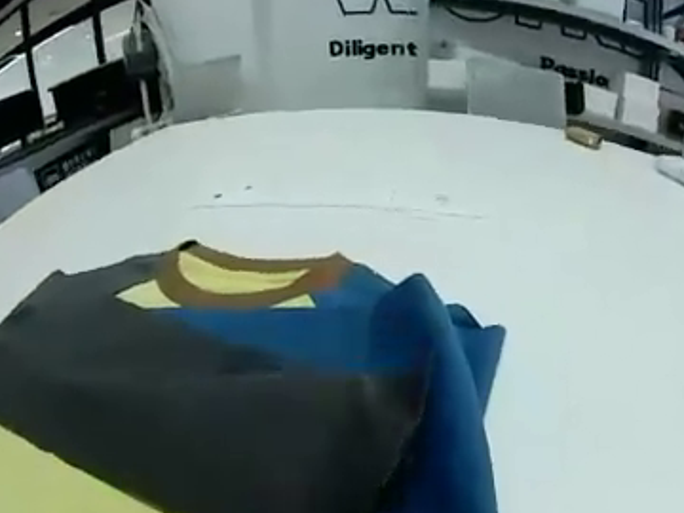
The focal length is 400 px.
From where the picture was taken, pixel (472, 396) is about 13.8 cm away.
In terms of distance to the camera, between pixel (555, 103) and pixel (335, 71) the larger belongs to pixel (335, 71).
Pixel (567, 152) is at a depth of 60.7 cm.
The photo places pixel (589, 500) at a depth of 11.4 cm.
In this image, the depth of pixel (12, 360) is roughly 18.3 cm.
Looking through the camera, pixel (276, 375) is about 17.2 cm away.
